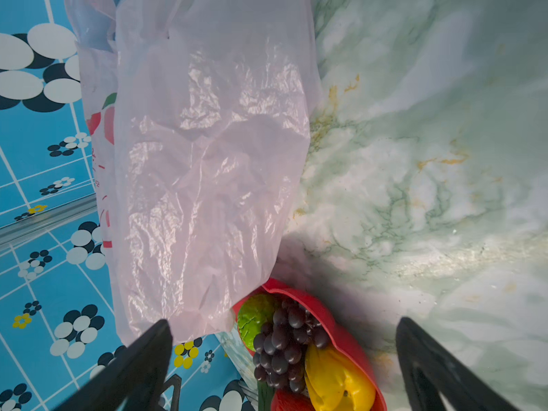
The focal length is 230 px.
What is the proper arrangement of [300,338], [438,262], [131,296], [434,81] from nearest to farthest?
[434,81] < [438,262] < [131,296] < [300,338]

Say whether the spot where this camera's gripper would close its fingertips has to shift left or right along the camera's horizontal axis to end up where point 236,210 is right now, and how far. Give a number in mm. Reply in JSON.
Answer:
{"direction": "left", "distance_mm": 31}

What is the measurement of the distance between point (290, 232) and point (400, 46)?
183 mm

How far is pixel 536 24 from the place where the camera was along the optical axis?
0.330ft

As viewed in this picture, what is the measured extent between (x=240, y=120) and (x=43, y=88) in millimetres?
457

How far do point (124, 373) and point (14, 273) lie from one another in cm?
81.3

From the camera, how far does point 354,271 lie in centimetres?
22.7

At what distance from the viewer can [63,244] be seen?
2.170ft

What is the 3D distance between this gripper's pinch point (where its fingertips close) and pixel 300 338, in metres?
0.164

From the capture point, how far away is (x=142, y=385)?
0.084 meters

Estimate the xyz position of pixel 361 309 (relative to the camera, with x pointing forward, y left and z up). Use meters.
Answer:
(0.242, -0.092, -0.101)

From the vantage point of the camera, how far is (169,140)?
0.156m

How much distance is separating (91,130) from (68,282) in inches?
22.08

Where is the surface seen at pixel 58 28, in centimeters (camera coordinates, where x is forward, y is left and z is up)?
(33.2, 31.3, 23.9)

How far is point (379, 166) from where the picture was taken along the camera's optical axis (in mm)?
172

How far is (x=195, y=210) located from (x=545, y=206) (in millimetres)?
213

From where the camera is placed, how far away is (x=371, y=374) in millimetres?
219

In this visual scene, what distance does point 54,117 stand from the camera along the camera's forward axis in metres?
0.449

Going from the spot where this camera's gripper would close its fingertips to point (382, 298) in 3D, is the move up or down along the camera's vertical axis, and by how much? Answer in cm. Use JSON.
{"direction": "down", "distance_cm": 3.4}

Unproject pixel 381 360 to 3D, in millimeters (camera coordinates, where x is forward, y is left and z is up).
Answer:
(253, -118, -159)

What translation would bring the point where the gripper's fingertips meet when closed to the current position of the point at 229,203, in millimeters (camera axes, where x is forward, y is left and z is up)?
(78, 35, 51)

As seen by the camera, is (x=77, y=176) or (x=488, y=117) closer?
(x=488, y=117)

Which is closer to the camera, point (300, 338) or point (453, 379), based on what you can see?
point (453, 379)

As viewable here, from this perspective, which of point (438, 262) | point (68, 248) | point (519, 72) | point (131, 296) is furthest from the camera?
point (68, 248)

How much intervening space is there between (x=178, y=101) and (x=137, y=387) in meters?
0.140

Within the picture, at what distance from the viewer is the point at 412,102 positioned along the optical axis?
0.468ft

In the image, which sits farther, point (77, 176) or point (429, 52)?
point (77, 176)
